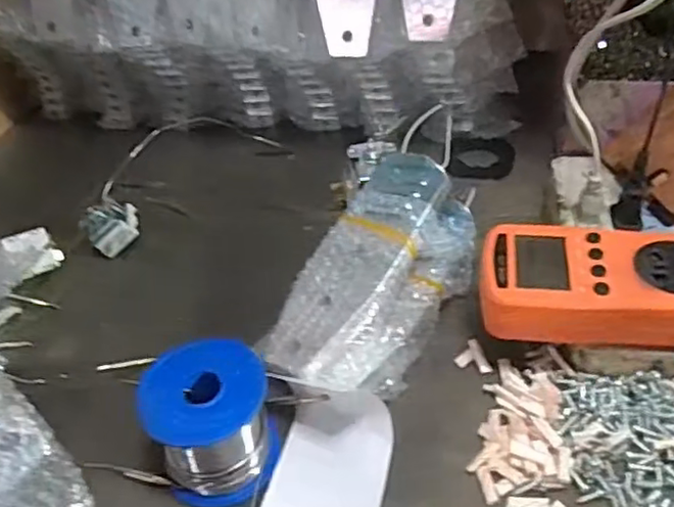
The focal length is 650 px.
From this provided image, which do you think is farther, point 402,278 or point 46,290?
point 46,290

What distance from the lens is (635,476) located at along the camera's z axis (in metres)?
0.330

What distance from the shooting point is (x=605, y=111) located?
1.595ft

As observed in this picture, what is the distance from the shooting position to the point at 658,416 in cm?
35.0

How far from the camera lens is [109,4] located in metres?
0.524

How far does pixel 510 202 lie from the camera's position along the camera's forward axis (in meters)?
0.514

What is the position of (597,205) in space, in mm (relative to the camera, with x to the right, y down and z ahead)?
(170, -31, 424)

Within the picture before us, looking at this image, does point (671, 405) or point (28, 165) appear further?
point (28, 165)

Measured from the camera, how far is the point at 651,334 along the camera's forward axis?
1.119ft

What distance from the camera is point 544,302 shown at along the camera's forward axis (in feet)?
1.129

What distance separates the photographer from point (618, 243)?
1.194 feet

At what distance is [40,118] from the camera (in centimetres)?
65.4

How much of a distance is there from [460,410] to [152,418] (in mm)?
169

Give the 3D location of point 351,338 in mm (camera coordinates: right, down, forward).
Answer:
(8, 49, 371)

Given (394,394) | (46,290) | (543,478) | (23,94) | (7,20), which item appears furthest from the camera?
(23,94)

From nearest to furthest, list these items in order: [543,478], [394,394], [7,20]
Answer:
[543,478]
[394,394]
[7,20]

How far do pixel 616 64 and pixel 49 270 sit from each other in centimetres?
46.7

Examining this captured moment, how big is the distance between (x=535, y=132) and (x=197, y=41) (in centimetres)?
29.6

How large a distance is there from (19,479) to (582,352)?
301 mm

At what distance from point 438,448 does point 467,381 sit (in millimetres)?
48

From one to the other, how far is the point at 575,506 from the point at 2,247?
388 millimetres

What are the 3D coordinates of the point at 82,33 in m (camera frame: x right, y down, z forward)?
(-0.210, -0.182, 0.537)
